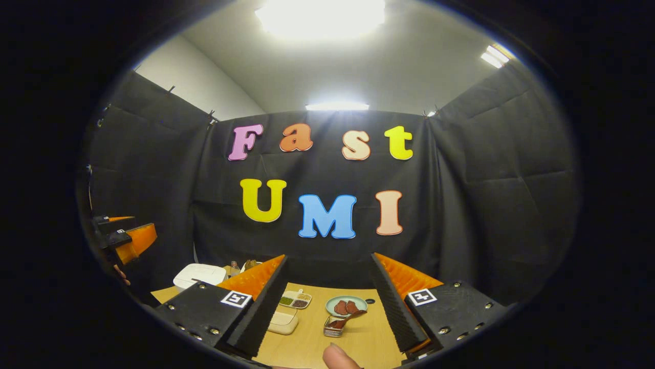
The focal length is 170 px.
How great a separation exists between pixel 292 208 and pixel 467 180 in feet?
3.476

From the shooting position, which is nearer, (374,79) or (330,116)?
(330,116)

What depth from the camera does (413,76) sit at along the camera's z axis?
1595 millimetres

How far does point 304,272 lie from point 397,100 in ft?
9.725

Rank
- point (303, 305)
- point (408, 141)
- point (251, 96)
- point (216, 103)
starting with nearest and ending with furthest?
1. point (303, 305)
2. point (408, 141)
3. point (216, 103)
4. point (251, 96)

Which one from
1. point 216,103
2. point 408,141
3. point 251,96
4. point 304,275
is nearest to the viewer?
point 304,275

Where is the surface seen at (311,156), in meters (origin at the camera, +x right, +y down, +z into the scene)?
(-0.116, -0.235, 1.044)

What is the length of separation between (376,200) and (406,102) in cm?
238.7

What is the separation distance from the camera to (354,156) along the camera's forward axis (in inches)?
41.09

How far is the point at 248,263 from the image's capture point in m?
0.737

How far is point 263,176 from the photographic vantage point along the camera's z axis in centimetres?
101.9

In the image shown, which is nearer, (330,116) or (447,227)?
(447,227)

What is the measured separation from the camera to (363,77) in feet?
6.133

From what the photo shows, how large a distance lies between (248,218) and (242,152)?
52.3 centimetres

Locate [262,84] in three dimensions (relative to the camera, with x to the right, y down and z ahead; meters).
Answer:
(-1.124, -1.989, 2.079)

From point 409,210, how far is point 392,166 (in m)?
0.345

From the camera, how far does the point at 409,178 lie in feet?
3.259

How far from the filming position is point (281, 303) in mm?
609

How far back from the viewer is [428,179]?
0.964 m

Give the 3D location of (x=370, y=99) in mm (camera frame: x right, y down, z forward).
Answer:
(711, -1729, 2378)

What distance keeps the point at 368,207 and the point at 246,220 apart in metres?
0.800

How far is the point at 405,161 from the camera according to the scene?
3.368 feet

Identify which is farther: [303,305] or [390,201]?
[390,201]
